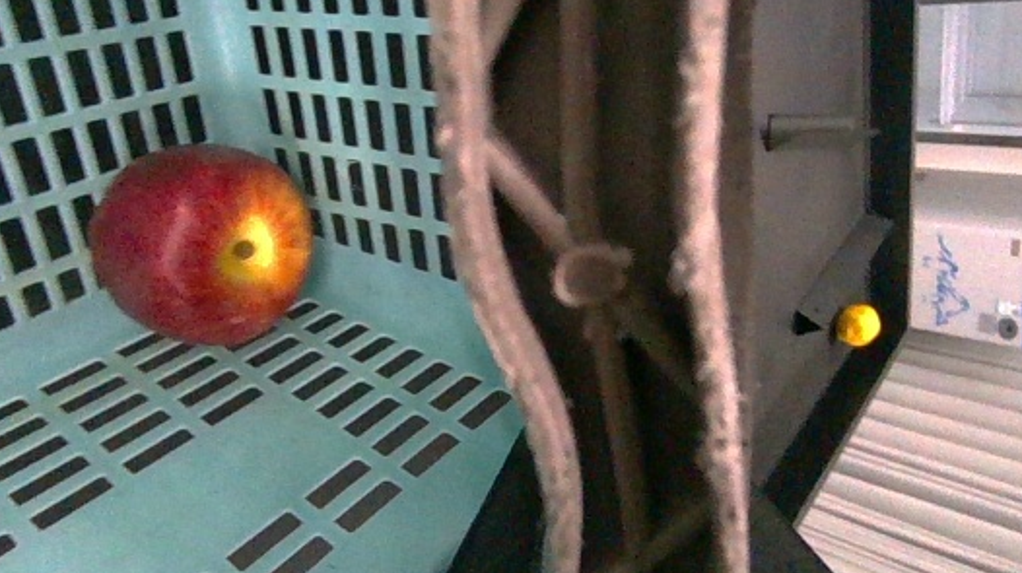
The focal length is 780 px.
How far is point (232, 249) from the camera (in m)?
0.269
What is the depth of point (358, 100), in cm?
29.3
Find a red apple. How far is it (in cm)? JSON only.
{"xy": [199, 230], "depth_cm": 26.5}
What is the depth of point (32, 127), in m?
0.266
